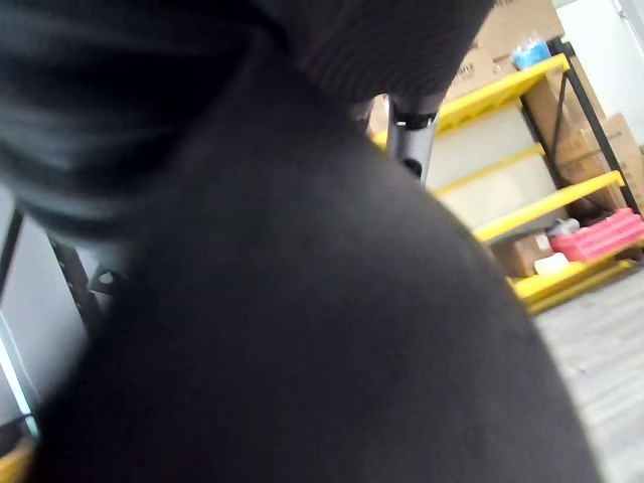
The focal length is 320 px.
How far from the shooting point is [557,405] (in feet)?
0.193

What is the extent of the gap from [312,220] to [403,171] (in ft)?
0.099

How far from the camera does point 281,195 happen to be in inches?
2.32

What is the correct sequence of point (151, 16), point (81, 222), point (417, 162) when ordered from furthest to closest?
point (417, 162)
point (81, 222)
point (151, 16)

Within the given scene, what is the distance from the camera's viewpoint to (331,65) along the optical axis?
6.4 cm

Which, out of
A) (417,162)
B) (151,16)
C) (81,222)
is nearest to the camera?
(151,16)

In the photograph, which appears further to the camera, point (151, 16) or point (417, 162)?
point (417, 162)

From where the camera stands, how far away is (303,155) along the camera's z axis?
6.5 cm

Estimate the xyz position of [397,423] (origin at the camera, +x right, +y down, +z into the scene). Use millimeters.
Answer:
(16, 28, 55)

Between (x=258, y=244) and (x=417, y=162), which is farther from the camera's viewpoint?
(x=417, y=162)

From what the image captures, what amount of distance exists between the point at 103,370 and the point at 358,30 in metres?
0.074

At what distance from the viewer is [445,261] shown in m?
0.075

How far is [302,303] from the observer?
5.2cm

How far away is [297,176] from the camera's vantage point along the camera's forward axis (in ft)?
0.209

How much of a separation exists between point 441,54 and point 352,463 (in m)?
0.084

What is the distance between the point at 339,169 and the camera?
0.068m

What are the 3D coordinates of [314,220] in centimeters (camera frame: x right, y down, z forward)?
(0.1, -0.7, 6.1)

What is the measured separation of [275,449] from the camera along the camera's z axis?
0.142 ft

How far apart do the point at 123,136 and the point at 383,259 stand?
0.055 m

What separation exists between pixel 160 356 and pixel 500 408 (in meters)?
0.059

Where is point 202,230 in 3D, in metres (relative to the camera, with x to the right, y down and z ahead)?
(-0.018, -0.005, 0.056)

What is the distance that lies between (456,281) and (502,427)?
0.104ft

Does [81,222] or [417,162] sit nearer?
[81,222]
